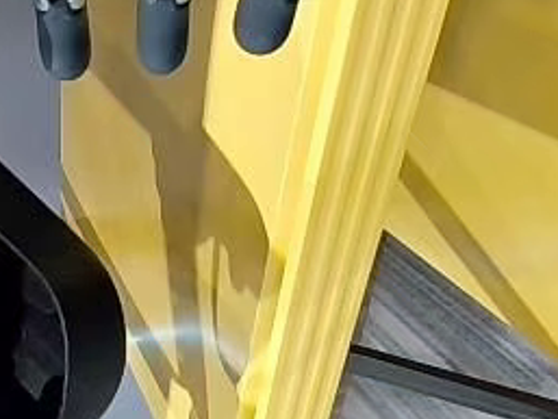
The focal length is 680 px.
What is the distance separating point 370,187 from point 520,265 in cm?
39.3

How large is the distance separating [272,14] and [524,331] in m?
0.556

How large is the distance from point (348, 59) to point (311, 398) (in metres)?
0.173

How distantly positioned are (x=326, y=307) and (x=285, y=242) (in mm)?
41

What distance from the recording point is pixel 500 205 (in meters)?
0.655

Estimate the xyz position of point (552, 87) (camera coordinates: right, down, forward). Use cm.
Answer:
(21.0, -9.8, 59.6)

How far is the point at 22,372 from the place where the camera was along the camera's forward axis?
0.382 meters

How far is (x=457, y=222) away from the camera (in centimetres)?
70.2

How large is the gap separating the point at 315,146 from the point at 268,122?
0.103 ft

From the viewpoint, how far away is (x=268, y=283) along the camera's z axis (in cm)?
30.9

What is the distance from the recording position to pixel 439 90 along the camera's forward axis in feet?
2.275

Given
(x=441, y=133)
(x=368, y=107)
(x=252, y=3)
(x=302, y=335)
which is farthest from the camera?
(x=441, y=133)

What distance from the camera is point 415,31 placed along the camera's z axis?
266mm

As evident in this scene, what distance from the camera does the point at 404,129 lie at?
0.289 m

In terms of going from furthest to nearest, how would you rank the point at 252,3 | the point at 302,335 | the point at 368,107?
the point at 302,335
the point at 368,107
the point at 252,3

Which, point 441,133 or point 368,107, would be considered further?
point 441,133

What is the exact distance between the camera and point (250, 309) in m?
0.328

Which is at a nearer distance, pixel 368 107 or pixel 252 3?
pixel 252 3

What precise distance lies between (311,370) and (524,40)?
392mm

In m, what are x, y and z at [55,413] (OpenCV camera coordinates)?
(-0.117, 0.108, 0.352)

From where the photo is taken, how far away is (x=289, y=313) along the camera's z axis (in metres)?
0.309

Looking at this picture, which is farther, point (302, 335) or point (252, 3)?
point (302, 335)

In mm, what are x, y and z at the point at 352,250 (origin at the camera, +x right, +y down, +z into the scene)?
(30, 17, 310)
